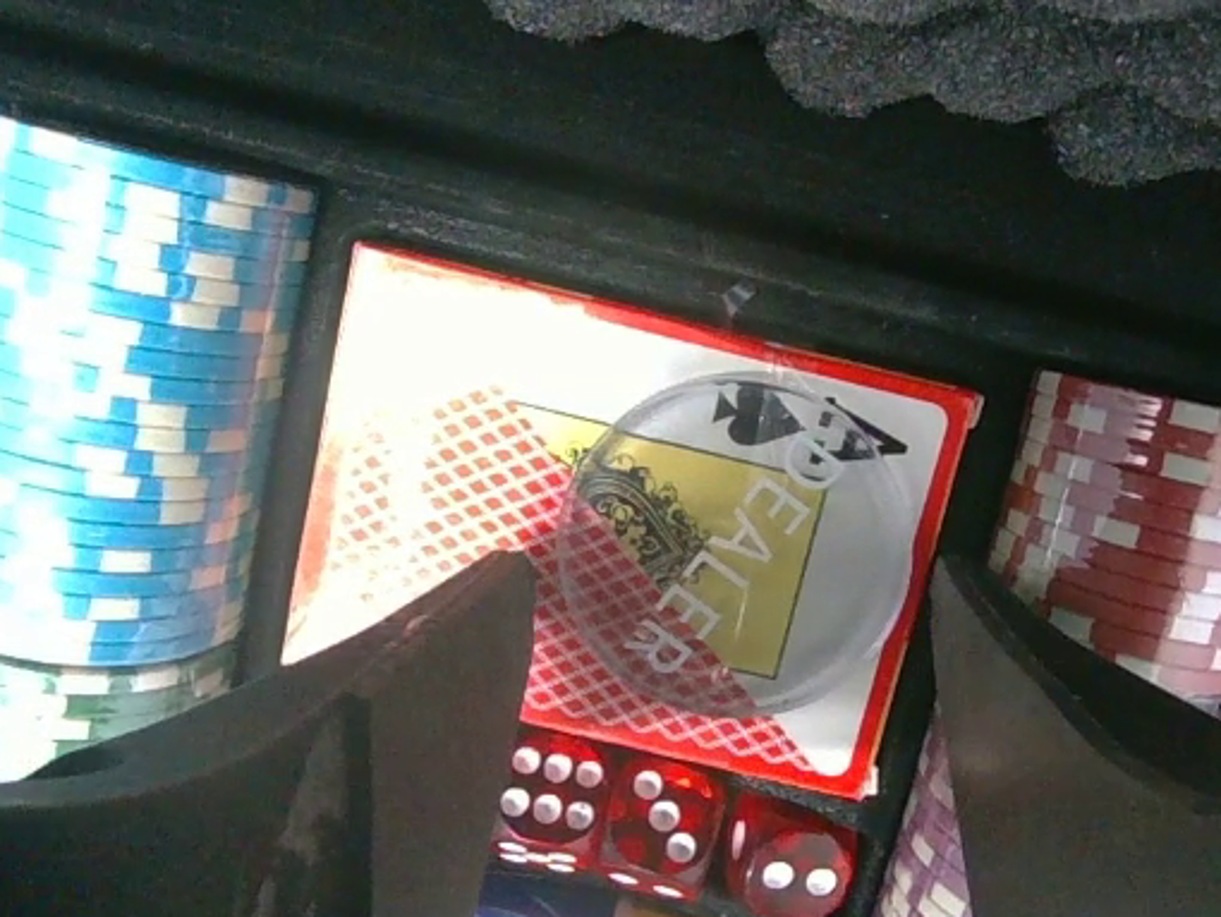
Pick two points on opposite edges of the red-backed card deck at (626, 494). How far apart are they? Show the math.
True span: about 6.4 cm
Opposite edges: (568, 732), (669, 320)
Span in the image = sqrt((669 - 568)^2 + (732 - 320)^2) = 424 px
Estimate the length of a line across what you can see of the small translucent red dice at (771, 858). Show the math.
True span: about 2.1 cm
Opposite edges: (726, 844), (851, 885)
Span in the image = sqrt((851 - 726)^2 + (885 - 844)^2) = 132 px
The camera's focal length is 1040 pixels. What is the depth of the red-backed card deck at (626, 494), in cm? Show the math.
Depth = focal length * true span / span in the image = 1040 * 6.4 / 424 = 15.7 cm
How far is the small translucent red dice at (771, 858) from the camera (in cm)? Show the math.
Depth = focal length * true span / span in the image = 1040 * 2.1 / 132 = 16.5 cm
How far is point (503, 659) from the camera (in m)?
0.134
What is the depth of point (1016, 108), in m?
0.112
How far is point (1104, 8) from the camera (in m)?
0.082
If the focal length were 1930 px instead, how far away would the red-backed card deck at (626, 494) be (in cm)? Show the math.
Depth = focal length * true span / span in the image = 1930 * 6.4 / 424 = 29.1 cm
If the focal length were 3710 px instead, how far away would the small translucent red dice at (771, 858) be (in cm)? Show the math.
Depth = focal length * true span / span in the image = 3710 * 2.1 / 132 = 59.0 cm
